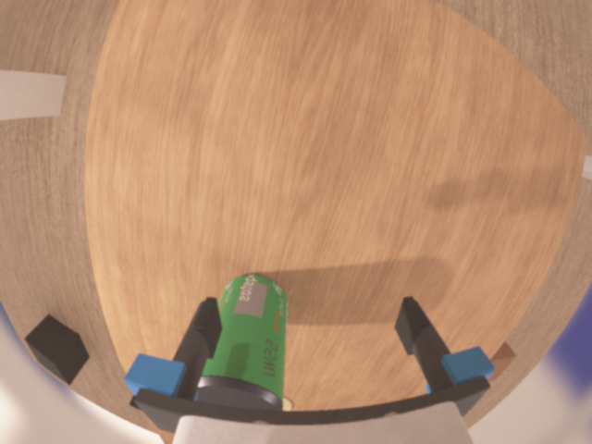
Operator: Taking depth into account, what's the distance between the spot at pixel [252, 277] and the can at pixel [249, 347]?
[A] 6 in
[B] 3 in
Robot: B
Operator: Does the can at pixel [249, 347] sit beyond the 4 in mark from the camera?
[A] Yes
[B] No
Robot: A
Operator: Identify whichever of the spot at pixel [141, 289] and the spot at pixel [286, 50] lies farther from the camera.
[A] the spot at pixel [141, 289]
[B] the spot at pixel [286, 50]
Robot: A
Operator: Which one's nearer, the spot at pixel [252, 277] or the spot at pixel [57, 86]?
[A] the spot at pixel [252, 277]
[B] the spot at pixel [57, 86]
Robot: A
